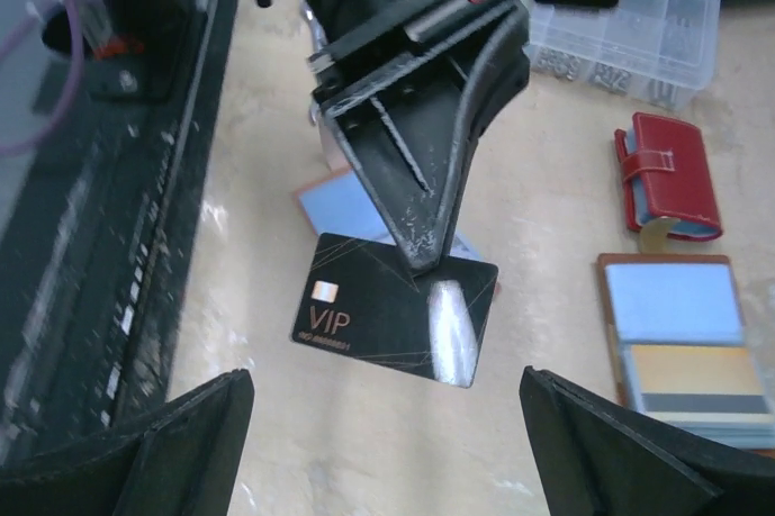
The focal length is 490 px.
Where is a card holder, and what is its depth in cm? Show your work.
Position in the image: (660, 148)
Endpoints: (623, 184), (708, 171)
Size in pixels = √((708 - 623)² + (184 - 171)²) = 86 px
Real size ≈ 6.9 cm
Depth = focal length × real size / size in pixels = 490 × 6.9 / 86 = 39.3 cm
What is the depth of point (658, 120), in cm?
41.5
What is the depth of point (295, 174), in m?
0.417
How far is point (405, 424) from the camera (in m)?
0.330
